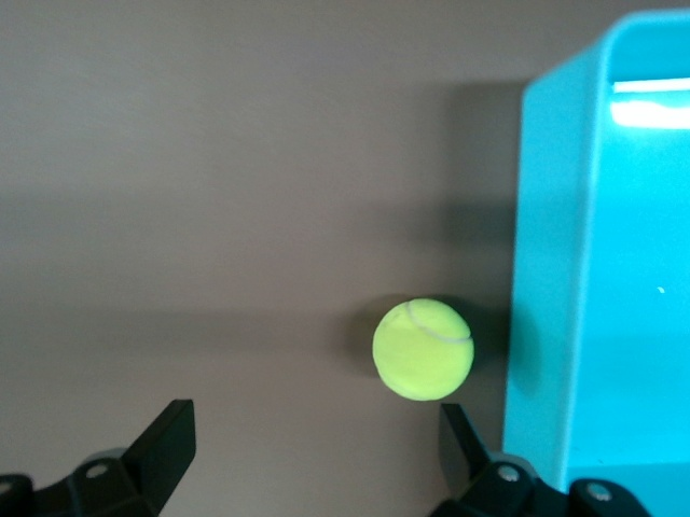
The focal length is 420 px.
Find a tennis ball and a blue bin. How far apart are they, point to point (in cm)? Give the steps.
Tennis ball: pixel (423, 339), depth ≈ 26.4 cm
Blue bin: pixel (597, 397), depth ≈ 33.4 cm
Difference in the image plane ≈ 16.6 cm
Depth difference = 33.4 − 26.4 = 7.0 cm
Straight-line distance = √(difference in the image plane² + depth difference²) = √(16.6² + 7.0²) = 18.0 cm
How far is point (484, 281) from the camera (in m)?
0.307
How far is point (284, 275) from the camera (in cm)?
30.3
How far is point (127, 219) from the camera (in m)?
0.291
